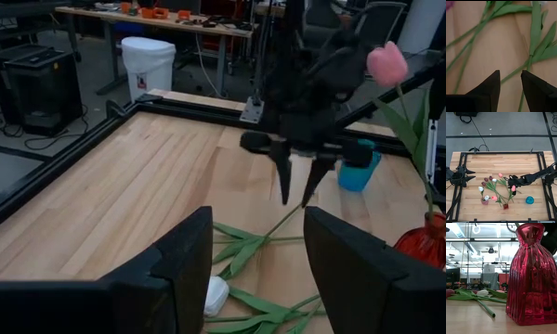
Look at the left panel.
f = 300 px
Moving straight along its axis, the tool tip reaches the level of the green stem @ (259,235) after 311 millimeters.
